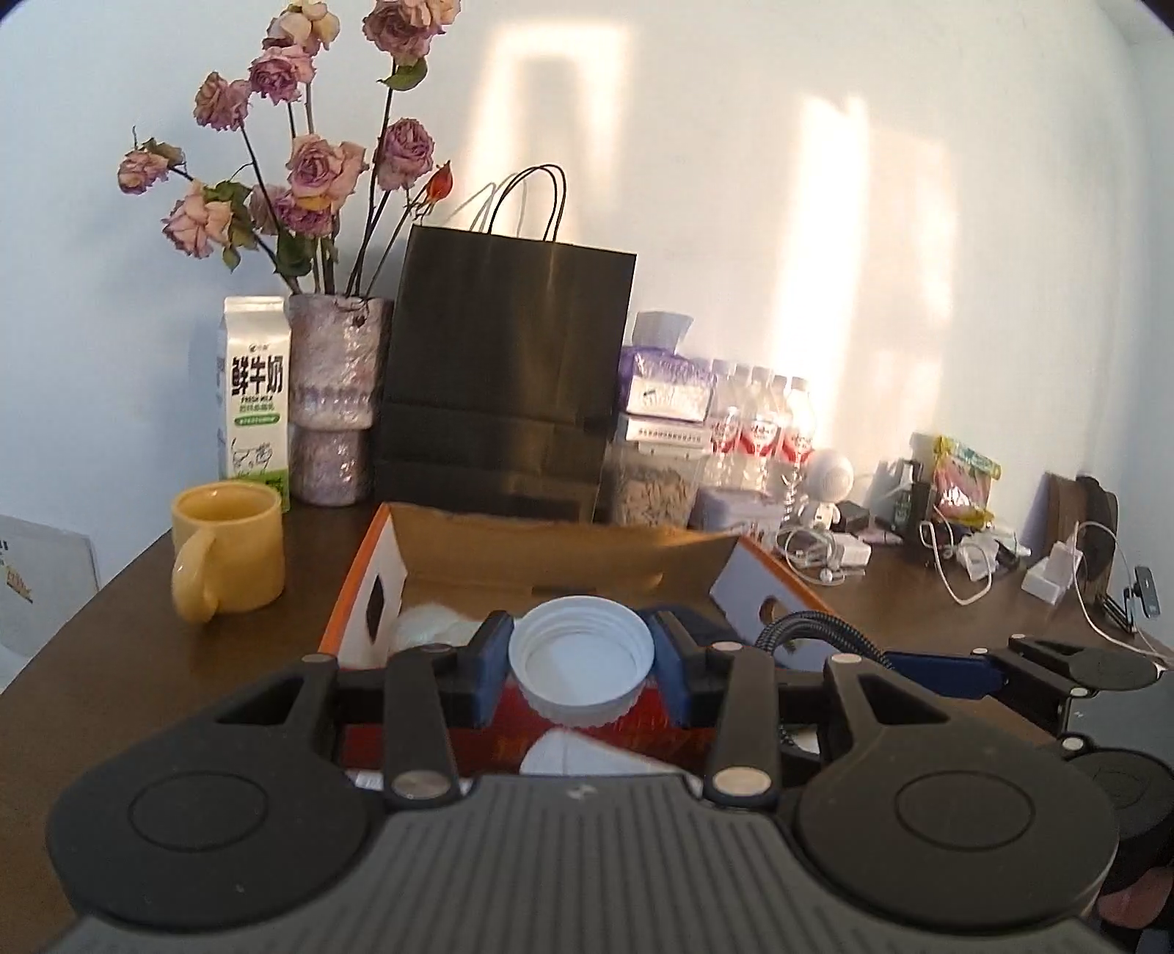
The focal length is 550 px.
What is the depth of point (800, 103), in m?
0.622
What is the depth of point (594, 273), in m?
0.561
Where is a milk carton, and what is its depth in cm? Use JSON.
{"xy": [254, 393], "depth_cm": 48.3}
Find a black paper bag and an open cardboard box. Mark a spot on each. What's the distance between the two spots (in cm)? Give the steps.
Black paper bag: at (507, 382), depth ≈ 58.7 cm
Open cardboard box: at (558, 547), depth ≈ 47.3 cm
Difference in the image plane ≈ 17.8 cm
Depth difference = 58.7 − 47.3 = 11.4 cm
Total distance = √(difference in the image plane² + depth difference²) = √(17.8² + 11.4²) = 21.1 cm
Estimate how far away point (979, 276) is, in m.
0.751
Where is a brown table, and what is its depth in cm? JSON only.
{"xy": [147, 646], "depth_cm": 28.4}
